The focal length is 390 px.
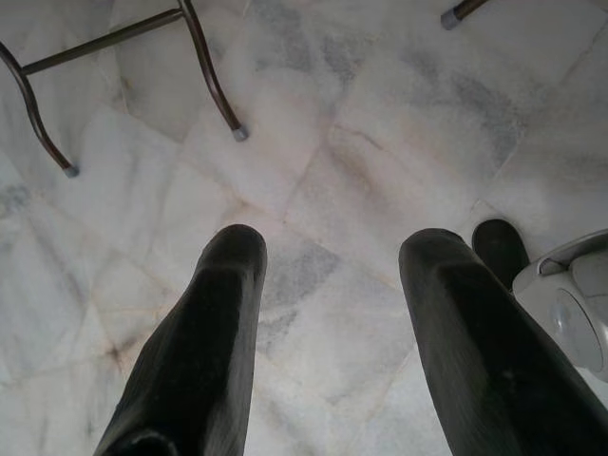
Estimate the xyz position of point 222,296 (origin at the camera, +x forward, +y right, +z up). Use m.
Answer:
(0.070, -0.015, -0.012)

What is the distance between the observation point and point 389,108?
2.097ft

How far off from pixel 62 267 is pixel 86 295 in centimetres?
10.0

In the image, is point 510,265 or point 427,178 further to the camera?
point 427,178

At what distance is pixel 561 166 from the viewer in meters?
0.563

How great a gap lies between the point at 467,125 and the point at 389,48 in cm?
18.0

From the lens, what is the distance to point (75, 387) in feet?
2.977

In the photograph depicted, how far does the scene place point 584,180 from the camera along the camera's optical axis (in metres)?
0.555

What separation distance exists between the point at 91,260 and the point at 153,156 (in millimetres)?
287

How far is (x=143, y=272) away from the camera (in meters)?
0.825

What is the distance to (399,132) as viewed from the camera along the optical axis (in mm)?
634

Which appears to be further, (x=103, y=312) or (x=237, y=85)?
(x=103, y=312)

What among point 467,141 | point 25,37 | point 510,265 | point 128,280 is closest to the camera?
point 510,265

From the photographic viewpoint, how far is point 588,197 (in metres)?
0.553

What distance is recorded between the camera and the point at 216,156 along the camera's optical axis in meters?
0.752

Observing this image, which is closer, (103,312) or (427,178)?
(427,178)

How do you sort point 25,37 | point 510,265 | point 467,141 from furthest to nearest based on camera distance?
point 25,37, point 467,141, point 510,265

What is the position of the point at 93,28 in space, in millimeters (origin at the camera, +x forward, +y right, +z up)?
(858, -468, 435)

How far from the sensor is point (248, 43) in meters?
0.728

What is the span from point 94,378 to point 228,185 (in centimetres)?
55.6

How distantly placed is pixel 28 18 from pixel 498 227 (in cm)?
112.4

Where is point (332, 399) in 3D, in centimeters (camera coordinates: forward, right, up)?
(68.2, 4.4, -30.1)

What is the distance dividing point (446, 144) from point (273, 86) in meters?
0.321
